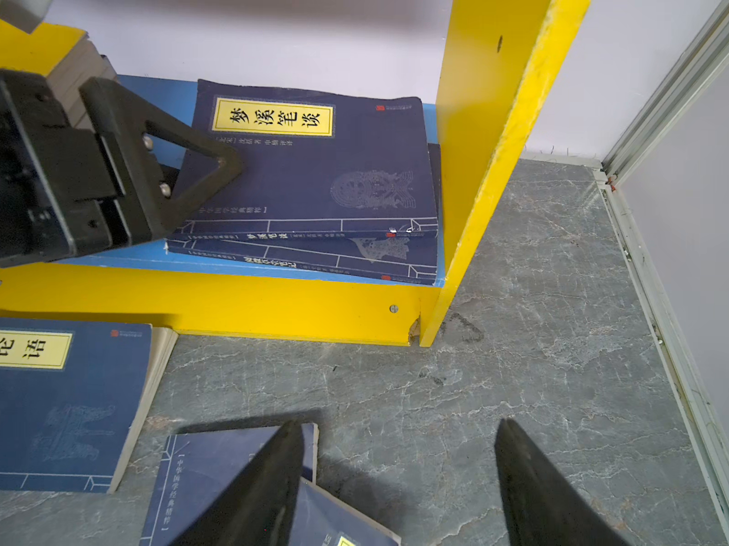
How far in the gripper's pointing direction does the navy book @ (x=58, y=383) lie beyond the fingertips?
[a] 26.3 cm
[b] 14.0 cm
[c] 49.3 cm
[b]
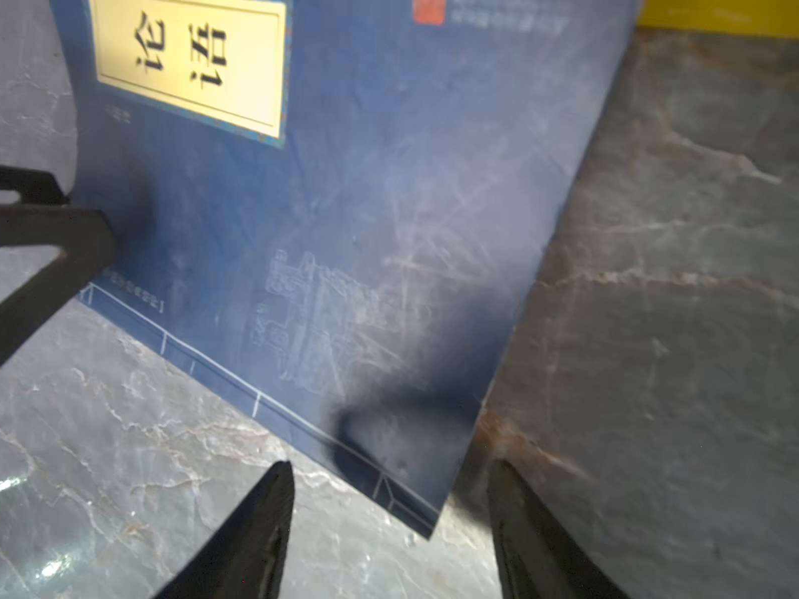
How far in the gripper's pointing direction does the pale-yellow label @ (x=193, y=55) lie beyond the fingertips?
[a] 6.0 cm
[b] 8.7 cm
[a]
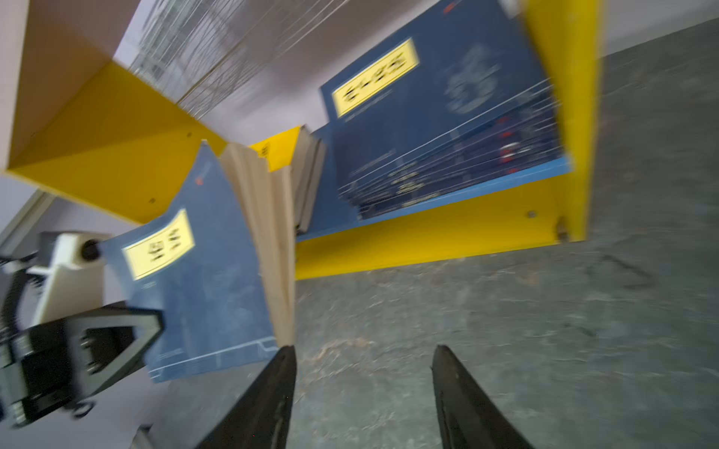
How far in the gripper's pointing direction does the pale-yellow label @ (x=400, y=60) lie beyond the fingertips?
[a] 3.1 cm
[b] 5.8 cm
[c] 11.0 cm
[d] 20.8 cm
[d]
